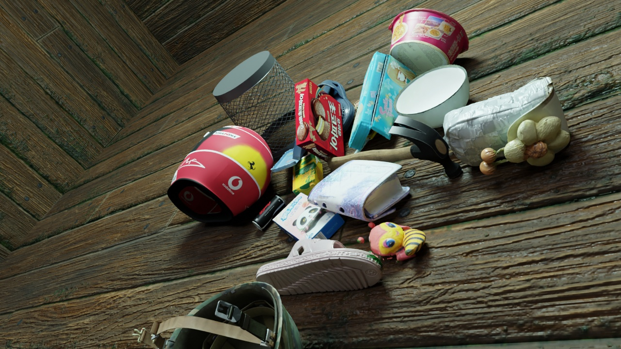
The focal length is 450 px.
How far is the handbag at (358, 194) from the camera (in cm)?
82.0
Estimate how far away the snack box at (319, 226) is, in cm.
89.2
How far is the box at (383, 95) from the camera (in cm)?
100.2
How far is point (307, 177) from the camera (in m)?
0.99
